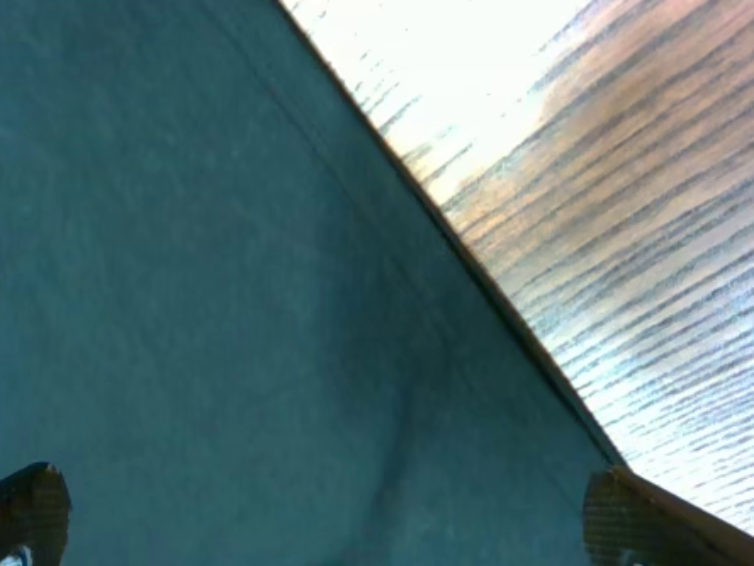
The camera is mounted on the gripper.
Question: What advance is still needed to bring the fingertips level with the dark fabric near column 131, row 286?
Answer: About 4.8 inches

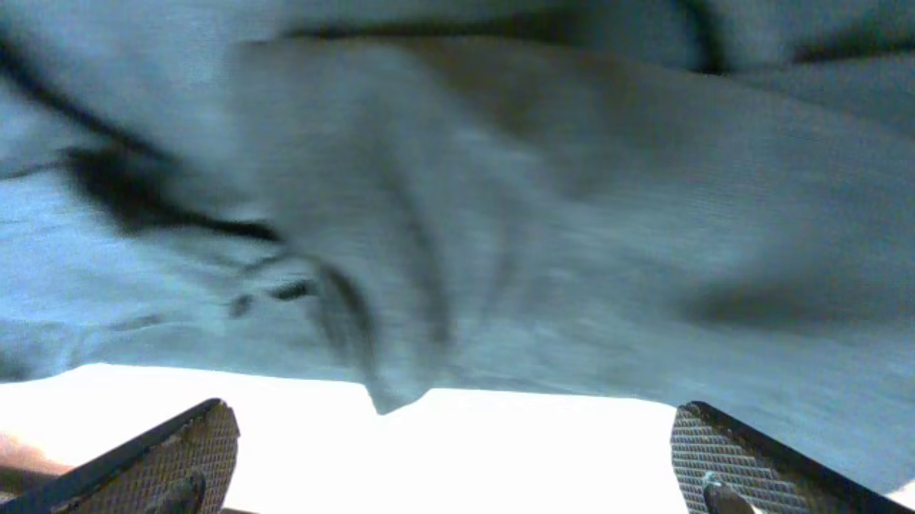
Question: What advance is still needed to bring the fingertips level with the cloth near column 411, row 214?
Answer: About 2.5 inches

